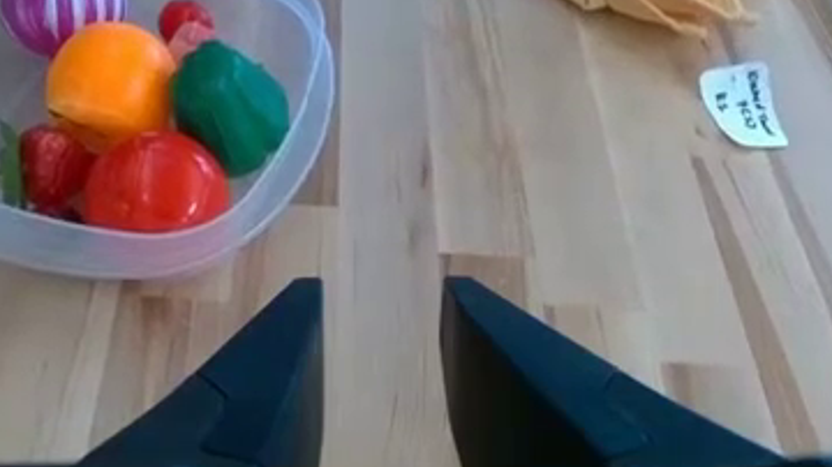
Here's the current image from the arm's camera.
If a lamp at the camera lit two equally pale objects, which would get more light, the small white tag seen at column 736, row 84 or the red tomato seen at column 156, row 186? the red tomato
Suppose the small white tag seen at column 736, row 84 and the red tomato seen at column 156, row 186 swapped positions. From the camera's view, which side of the small white tag seen at column 736, row 84 would the red tomato seen at column 156, row 186 sit on, right or left? right
In Hebrew reading order, which of the red tomato seen at column 156, row 186 or the small white tag seen at column 736, row 84 would be read first? the small white tag
